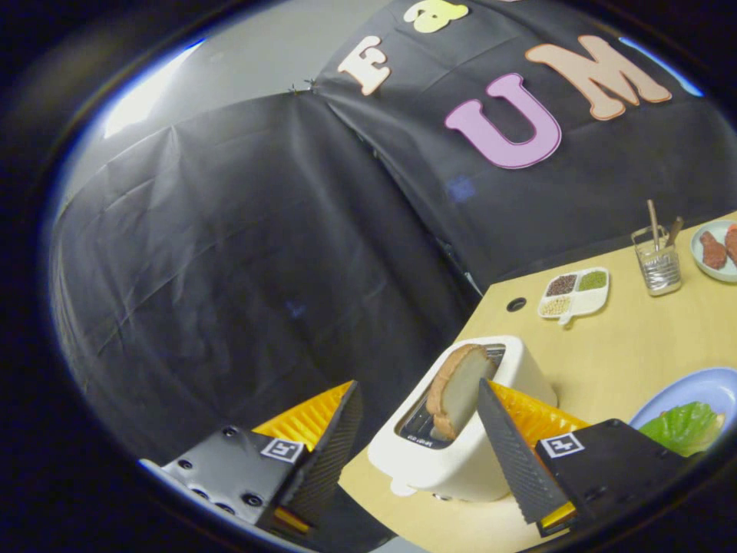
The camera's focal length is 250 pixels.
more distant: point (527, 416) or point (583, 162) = point (583, 162)
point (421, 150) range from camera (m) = 0.80
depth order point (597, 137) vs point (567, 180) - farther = point (567, 180)
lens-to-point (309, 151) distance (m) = 0.78
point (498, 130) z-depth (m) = 0.57
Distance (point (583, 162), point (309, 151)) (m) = 0.87
